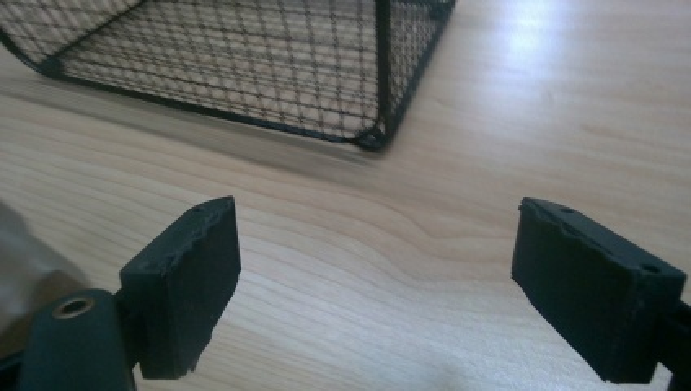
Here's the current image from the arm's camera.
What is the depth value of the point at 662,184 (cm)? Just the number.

18.8

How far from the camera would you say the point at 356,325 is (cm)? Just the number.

15.4

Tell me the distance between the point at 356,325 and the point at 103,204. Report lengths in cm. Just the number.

16.6

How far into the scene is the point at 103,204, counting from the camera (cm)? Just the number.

20.9

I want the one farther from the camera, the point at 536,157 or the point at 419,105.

point at 419,105

